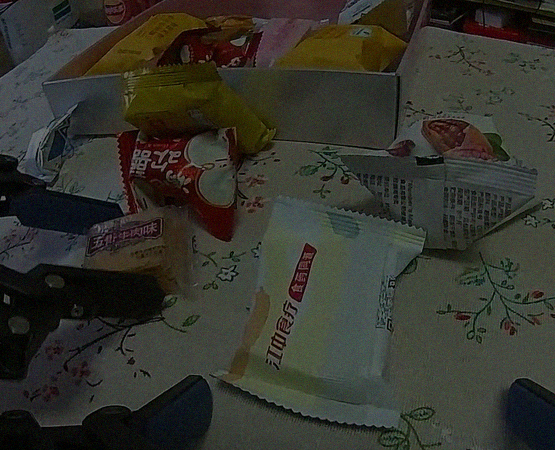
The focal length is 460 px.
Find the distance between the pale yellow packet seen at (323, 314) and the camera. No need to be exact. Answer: 0.15 meters.
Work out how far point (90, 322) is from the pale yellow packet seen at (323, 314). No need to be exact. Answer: 0.10 meters.
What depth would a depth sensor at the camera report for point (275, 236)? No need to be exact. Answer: 0.18 meters.
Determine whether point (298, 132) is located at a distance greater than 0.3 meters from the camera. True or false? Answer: False.
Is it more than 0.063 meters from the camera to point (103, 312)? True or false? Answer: True.
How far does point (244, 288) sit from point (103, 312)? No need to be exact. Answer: 0.06 meters.
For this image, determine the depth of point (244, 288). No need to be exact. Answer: 0.18 meters.
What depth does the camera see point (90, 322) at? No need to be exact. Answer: 0.18 meters.
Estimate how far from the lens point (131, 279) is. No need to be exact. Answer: 0.16 meters.
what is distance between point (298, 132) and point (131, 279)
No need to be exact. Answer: 0.13 meters.
